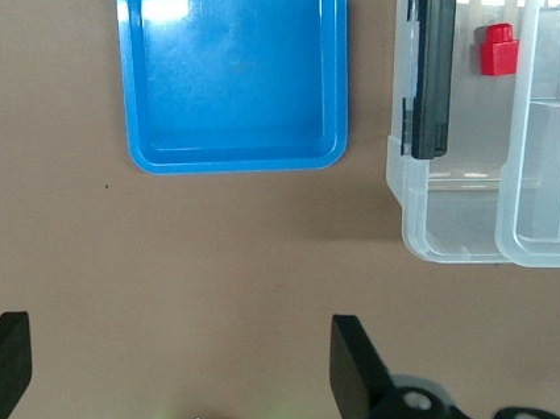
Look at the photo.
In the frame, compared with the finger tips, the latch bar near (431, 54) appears higher.
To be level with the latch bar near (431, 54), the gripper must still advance 0.29 metres.
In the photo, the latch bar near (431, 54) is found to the right of the gripper.
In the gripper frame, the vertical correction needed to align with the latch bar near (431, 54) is 0.12 metres up.
